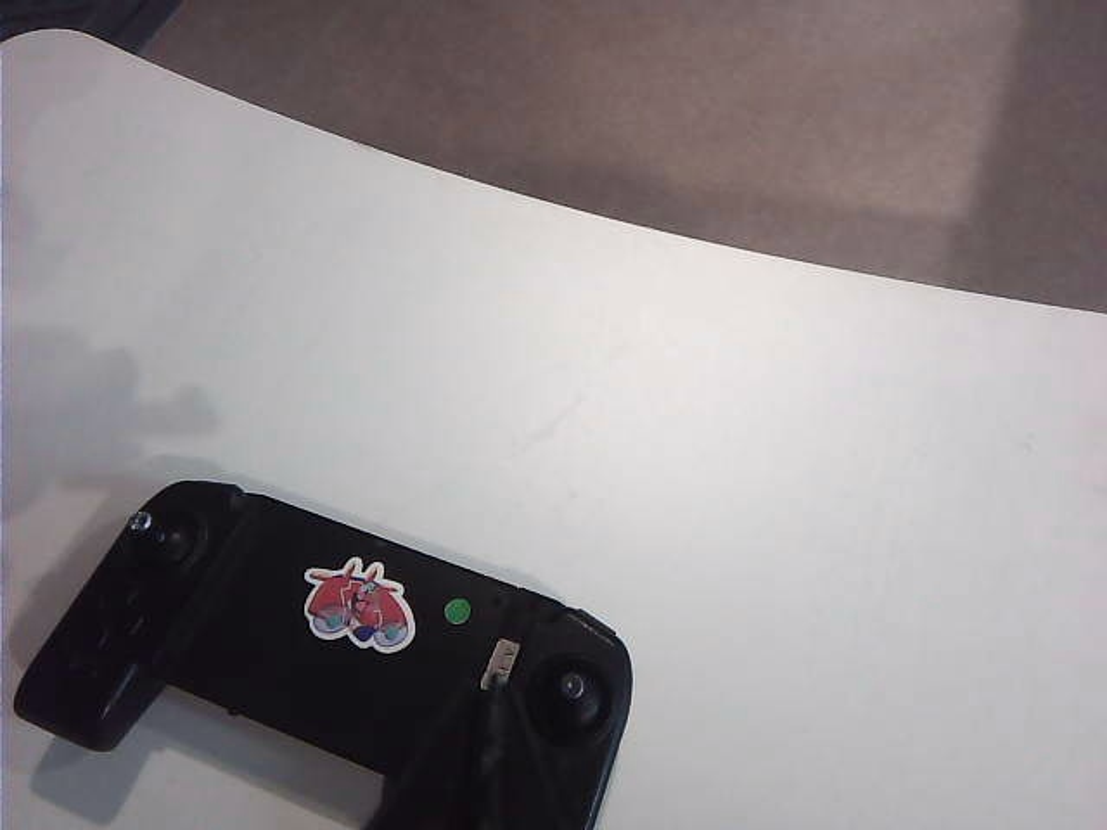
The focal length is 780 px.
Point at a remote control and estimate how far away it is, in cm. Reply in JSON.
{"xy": [313, 588], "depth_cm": 31.0}
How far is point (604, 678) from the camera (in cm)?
28.0
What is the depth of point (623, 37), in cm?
138.2
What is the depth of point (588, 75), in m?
1.350
